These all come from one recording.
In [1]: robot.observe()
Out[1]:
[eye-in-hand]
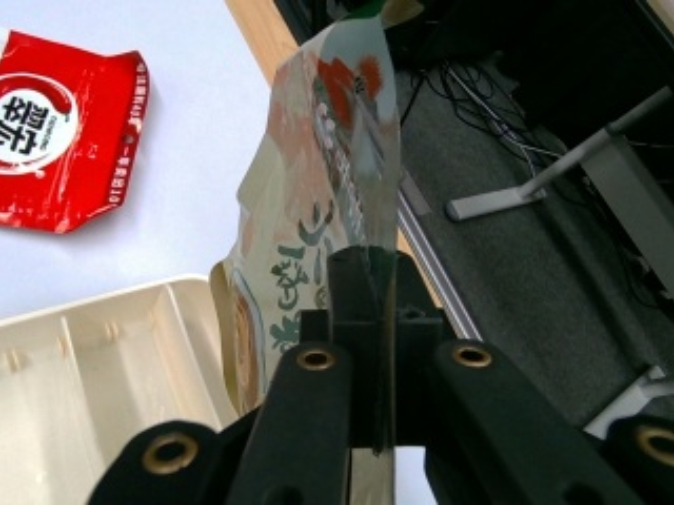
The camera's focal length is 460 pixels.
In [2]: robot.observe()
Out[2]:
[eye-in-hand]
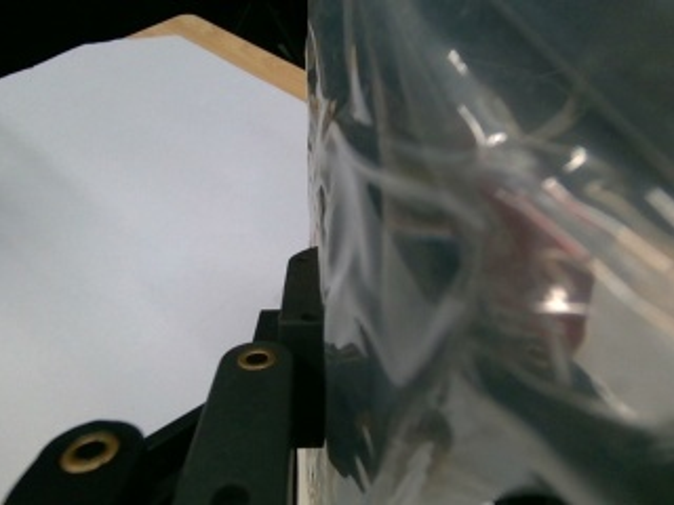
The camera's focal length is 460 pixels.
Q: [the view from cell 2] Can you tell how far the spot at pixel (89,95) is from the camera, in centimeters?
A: 54.3 centimetres.
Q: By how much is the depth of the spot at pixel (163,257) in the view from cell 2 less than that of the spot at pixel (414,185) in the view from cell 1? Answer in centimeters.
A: 107.1 centimetres.
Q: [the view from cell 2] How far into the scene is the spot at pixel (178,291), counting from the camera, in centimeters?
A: 37.7 centimetres.
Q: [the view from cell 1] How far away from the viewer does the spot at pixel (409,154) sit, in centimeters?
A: 152.3 centimetres.
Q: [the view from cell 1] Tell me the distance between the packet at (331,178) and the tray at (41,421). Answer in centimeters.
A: 23.2 centimetres.
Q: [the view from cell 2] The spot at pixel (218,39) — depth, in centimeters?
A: 64.9 centimetres.
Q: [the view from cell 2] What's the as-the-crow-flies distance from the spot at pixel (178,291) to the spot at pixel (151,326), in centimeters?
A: 3.7 centimetres.
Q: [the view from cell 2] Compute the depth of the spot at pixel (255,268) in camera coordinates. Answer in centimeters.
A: 39.5 centimetres.
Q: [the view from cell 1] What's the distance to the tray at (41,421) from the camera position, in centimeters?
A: 24.0 centimetres.
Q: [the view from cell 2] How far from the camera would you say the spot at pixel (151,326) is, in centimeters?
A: 35.6 centimetres.
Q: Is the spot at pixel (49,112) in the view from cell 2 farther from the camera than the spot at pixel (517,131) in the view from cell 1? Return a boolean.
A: False
